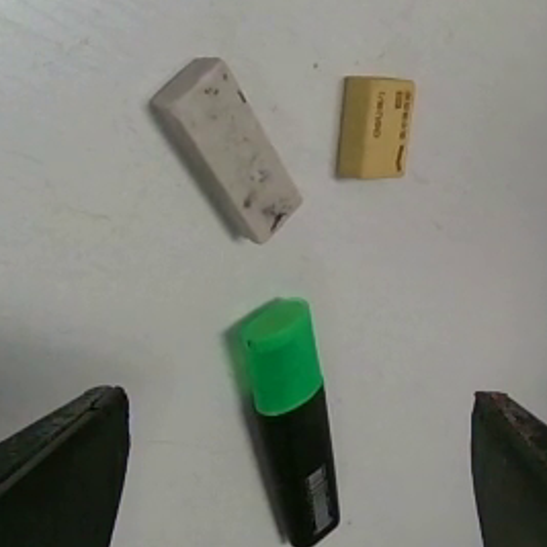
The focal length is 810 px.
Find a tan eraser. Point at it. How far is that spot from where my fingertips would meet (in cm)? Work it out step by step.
Where the fingertips would meet: pixel (295, 408), depth ≈ 14.9 cm
Tan eraser: pixel (375, 128), depth ≈ 26.2 cm
Ahead = object depth - fingertip depth = 26.2 - 14.9 = 11.3 cm
Right of the fingertips ≈ 2.2 cm
Down from the fingertips ≈ -7.8 cm
Straight-line distance = sqrt(ahead^2 + right^2 + down^2) = sqrt(11.3^2 + 2.2^2 + (-7.8)^2) = 13.9 cm
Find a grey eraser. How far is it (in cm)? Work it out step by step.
Position in the image: (226, 177)
Opposite edges: (179, 72), (281, 225)
Size in the image = sqrt((281 - 179)^2 + (225 - 72)^2) = 184 px
Real size ≈ 5.4 cm
Depth = focal length * real size / size in the image = 810 * 5.4 / 184 = 23.8 cm
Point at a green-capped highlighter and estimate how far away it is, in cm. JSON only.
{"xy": [289, 416], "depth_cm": 27.3}
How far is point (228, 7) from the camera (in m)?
0.223
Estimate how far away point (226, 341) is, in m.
0.262
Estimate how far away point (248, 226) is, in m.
0.239
